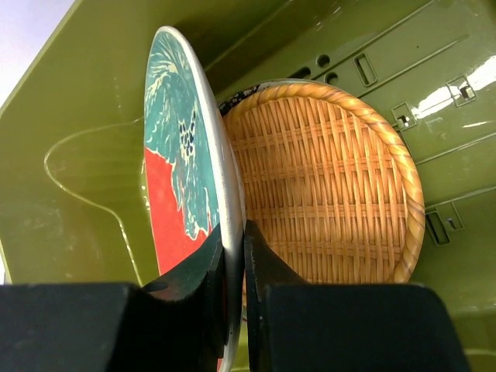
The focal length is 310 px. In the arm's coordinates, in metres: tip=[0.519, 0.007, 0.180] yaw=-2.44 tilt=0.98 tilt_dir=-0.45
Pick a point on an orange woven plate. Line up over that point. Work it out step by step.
Orange woven plate: at (325, 186)
Spot straight below the gripper: (308, 212)
Offset right in the picture ~ 0.014 m
Offset up in the picture ~ 0.020 m
Picture right, in the arm's axes = (cos(yaw), sin(yaw)) = (cos(-2.44), sin(-2.44)) = (-0.764, -0.645)
Picture up, in the arm's axes = (-sin(yaw), cos(yaw)) = (0.645, -0.764)
Move = offset right * picture right + offset up * picture up = 0.014 * (-0.764, -0.645) + 0.020 * (0.645, -0.764) = (0.002, -0.024) m
Target = tip + move = (0.519, 0.007) + (0.002, -0.024) = (0.521, -0.017) m
Length of the move = sqrt(0.002**2 + (-0.024)**2) = 0.024 m
Already lined up (within 0.02 m)? 0.024 >= 0.02, so no
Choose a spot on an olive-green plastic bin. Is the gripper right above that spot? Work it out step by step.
Olive-green plastic bin: at (70, 194)
Spot straight below the gripper: (308, 212)
Offset right in the picture ~ -0.215 m
Offset up in the picture ~ 0.014 m
Picture right, in the arm's axes = (cos(yaw), sin(yaw)) = (cos(-2.44), sin(-2.44)) = (-0.764, -0.645)
Picture up, in the arm's axes = (-sin(yaw), cos(yaw)) = (0.645, -0.764)
Move = offset right * picture right + offset up * picture up = -0.215 * (-0.764, -0.645) + 0.014 * (0.645, -0.764) = (0.173, 0.128) m
Target = tip + move = (0.519, 0.007) + (0.173, 0.128) = (0.692, 0.135) m
Length of the move = sqrt(0.173**2 + 0.128**2) = 0.215 m
Lined up (within 0.02 m)? 0.215 >= 0.02, so no
